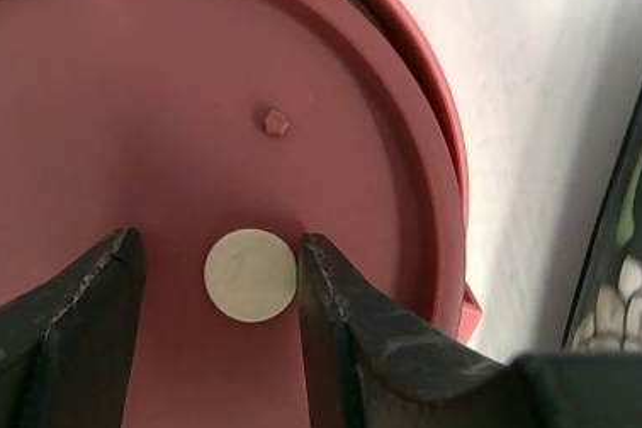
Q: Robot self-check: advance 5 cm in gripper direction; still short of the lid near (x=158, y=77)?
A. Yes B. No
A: B
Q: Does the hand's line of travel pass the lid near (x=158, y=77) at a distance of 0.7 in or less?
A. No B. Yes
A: A
